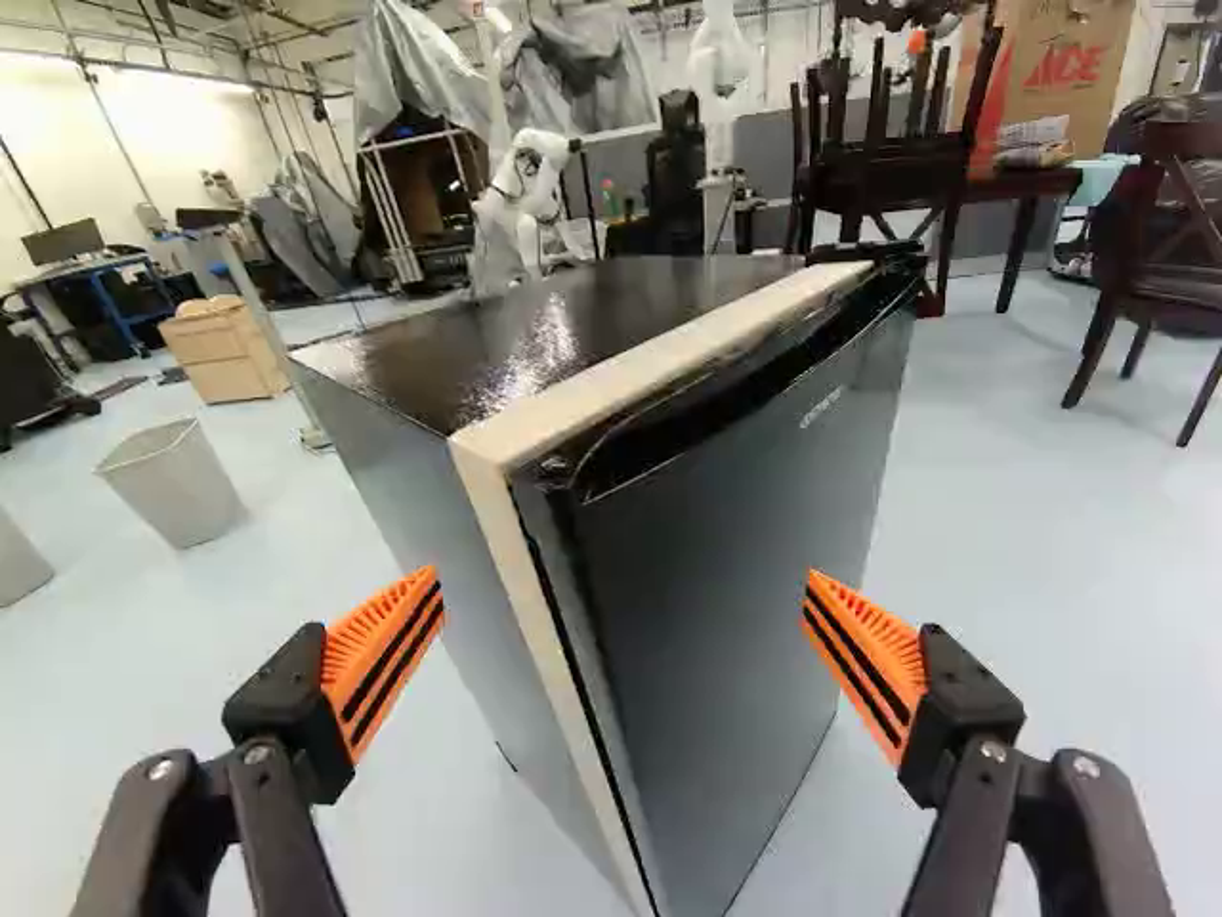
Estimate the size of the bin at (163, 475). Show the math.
Physical size: about 40.9 cm
Endpoints: (140, 433), (199, 542)
Size in the image = sqrt((199 - 140)^2 + (542 - 433)^2) = 124 px
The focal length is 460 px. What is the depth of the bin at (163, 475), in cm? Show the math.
Depth = focal length * physical size / size in the image = 460 * 40.9 / 124 = 151.7 cm
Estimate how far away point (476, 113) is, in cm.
413.5
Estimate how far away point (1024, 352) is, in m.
2.128
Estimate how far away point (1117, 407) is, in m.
1.632
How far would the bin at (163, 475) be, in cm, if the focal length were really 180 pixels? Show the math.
Depth = focal length * physical size / size in the image = 180 * 40.9 / 124 = 59.4 cm
